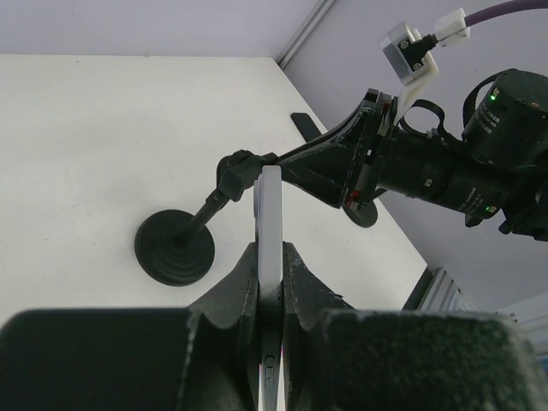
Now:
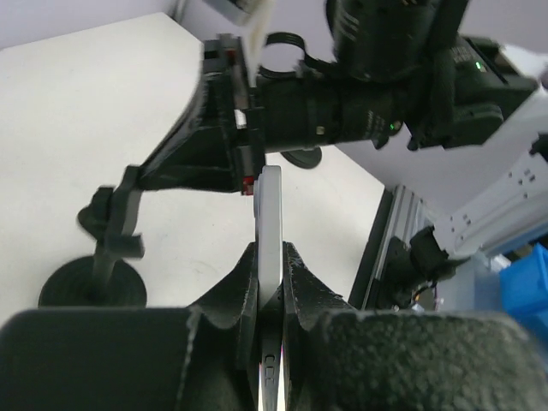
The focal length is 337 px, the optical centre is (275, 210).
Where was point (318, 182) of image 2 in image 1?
[369, 242]
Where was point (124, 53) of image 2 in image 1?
[235, 82]
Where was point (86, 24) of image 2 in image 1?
[213, 52]
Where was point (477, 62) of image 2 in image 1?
out of view
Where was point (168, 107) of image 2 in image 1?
[258, 136]
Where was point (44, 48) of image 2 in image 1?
[177, 62]
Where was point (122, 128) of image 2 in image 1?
[219, 143]
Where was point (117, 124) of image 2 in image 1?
[216, 138]
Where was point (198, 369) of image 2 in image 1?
on the gripper
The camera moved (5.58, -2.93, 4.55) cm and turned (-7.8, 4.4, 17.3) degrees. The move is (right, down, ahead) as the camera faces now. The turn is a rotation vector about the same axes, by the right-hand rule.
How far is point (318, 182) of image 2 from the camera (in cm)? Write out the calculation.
Match in image 1: (369, 242)
Lens distortion: small
Without the rotation = (369, 242) rotated by (7.8, -4.4, -17.3) degrees = (340, 171)
Shift in x = 340 - 318 = 22 px
Pixels from centre = 340 - 275 = 65 px
Depth = (focal length · move right - pixels from centre · move ahead) / shift = (337 · 5.58 - 65 · 4.55) / 22 = (1880.46 - 295.75) / 22 = 1584.71 / 22 = 72.0 cm
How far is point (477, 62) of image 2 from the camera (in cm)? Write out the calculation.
Match in image 1: out of view, so can't triangulate
Estimated depth ≈ 23.8 cm
